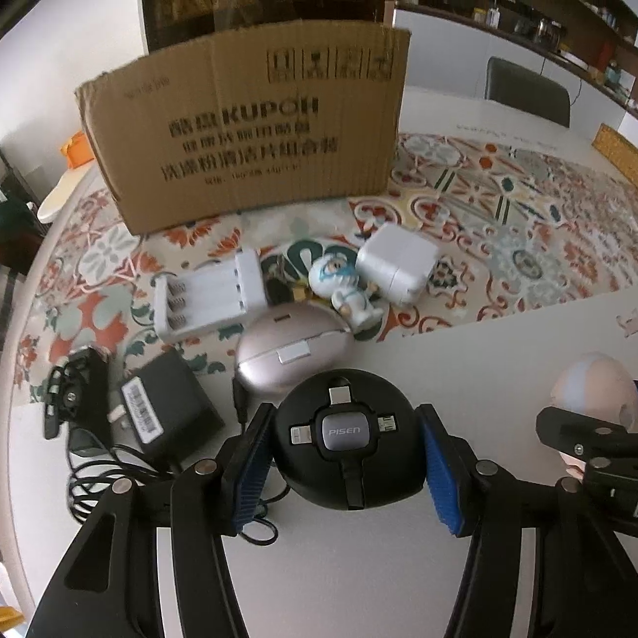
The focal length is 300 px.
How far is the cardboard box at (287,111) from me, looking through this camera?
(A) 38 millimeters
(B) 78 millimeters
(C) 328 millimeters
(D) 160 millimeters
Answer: (D)
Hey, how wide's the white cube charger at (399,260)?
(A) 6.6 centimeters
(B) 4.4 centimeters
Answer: (B)
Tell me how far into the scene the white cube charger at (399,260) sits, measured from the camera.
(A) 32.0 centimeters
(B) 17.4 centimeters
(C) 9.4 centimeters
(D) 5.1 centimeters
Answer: (B)
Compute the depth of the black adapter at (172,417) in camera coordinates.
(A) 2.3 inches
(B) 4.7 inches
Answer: (B)
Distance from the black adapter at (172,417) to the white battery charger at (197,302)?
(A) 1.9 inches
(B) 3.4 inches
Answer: (B)
